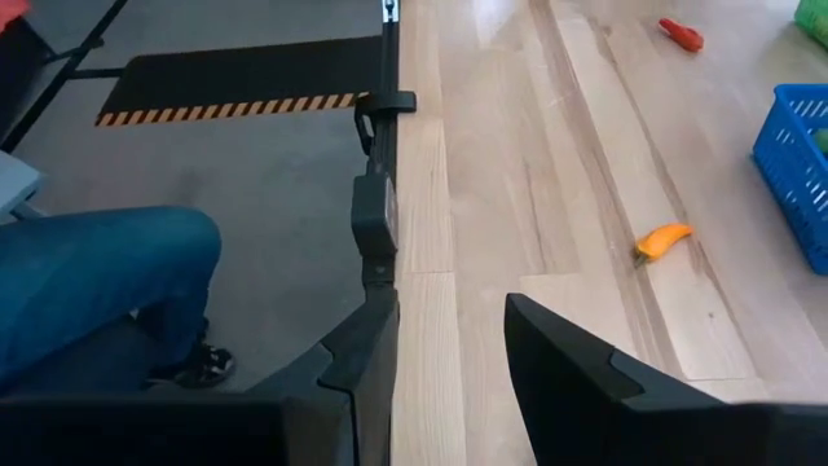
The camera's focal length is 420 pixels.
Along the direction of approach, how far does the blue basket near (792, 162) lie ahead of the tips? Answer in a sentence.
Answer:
In the pointing direction, the distance still to close between the jaws and the blue basket near (792, 162) is 21.2 cm.
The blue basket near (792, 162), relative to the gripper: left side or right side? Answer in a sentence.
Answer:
Aligning the TCP with the blue basket near (792, 162) requires a shift to the right.
